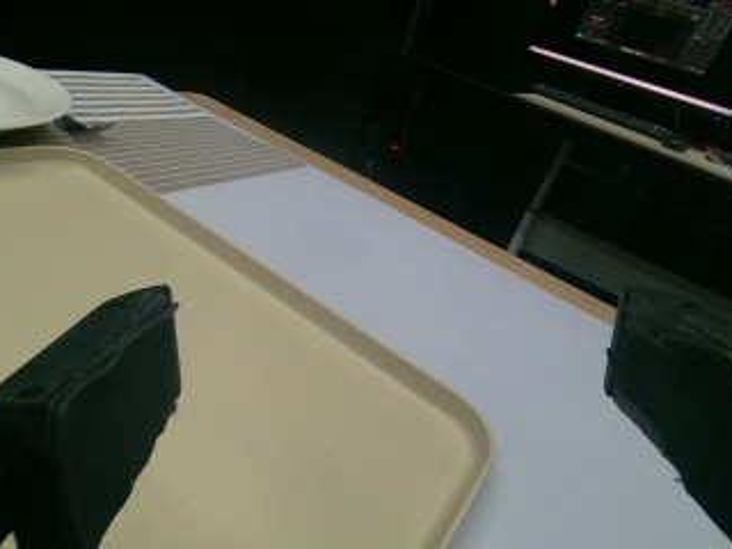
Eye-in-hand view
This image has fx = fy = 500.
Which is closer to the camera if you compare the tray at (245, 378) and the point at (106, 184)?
The tray at (245, 378) is the nearer one.
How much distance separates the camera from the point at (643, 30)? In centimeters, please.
That's 158.0 centimeters.
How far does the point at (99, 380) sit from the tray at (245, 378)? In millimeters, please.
Somewhere around 189 millimeters.
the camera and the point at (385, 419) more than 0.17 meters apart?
yes
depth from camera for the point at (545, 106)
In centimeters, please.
Around 121.7 centimeters.
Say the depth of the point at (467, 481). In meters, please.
Looks like 0.231 meters.
